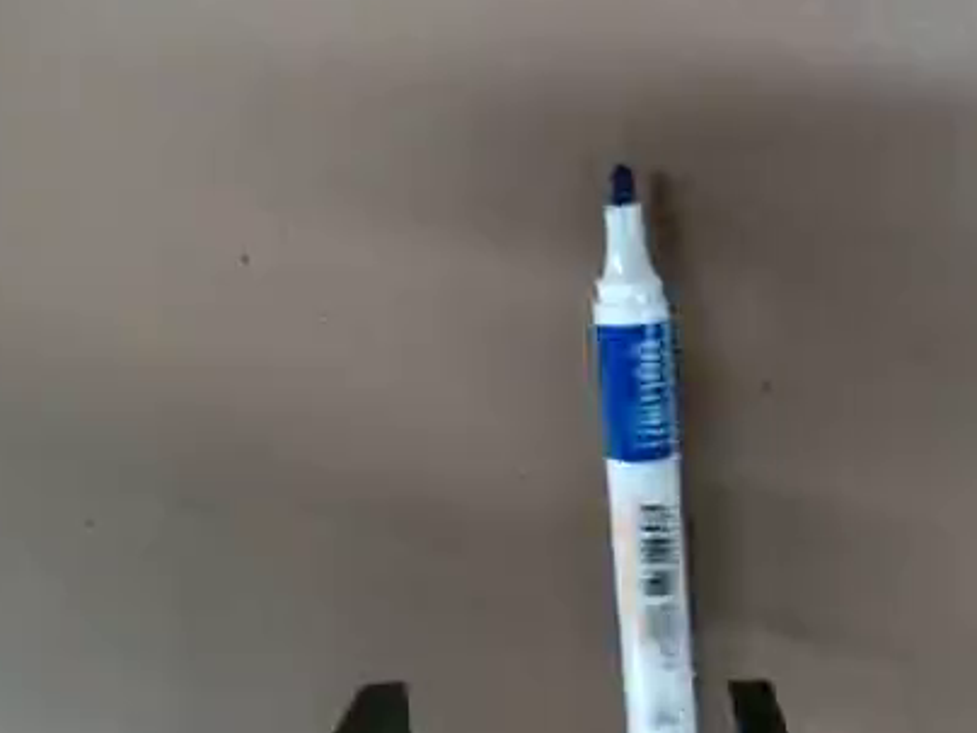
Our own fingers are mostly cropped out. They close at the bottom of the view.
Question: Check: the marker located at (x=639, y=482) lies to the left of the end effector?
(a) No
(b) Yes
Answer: a

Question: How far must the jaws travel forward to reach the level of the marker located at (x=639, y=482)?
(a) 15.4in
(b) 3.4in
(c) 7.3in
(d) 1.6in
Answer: d

